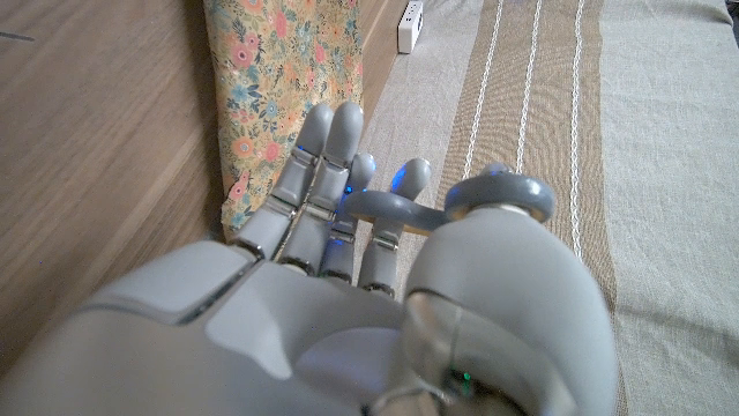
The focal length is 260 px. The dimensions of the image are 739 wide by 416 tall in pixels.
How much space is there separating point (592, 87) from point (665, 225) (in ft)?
1.139

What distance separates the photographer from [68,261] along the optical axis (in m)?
0.193

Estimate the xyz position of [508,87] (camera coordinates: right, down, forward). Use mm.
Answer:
(354, -316, 678)

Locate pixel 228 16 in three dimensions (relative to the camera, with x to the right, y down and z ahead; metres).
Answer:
(-0.127, -0.160, 0.222)

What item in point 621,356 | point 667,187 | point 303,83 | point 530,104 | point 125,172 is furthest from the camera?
point 530,104

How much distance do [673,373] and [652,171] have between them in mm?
351

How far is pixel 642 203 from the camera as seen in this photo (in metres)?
0.498

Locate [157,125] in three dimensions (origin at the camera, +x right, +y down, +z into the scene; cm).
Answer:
(-19.4, -7.5, 23.0)

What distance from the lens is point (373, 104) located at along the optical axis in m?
0.712

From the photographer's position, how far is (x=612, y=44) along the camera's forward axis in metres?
0.673

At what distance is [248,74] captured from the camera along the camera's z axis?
247 mm

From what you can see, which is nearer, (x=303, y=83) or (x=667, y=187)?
(x=303, y=83)

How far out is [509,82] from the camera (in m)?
0.684

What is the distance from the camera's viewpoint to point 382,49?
0.694m

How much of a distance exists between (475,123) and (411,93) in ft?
0.665

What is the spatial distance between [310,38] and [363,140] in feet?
1.237

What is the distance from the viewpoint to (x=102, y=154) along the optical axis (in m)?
0.198

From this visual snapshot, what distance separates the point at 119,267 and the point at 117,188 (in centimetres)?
6.4

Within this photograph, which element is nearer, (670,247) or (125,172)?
(125,172)

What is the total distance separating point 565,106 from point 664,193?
0.259 m

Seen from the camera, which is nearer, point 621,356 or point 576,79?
point 621,356

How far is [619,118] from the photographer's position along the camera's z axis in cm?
58.5

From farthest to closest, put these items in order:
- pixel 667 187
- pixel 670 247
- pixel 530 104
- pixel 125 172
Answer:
pixel 530 104, pixel 667 187, pixel 670 247, pixel 125 172
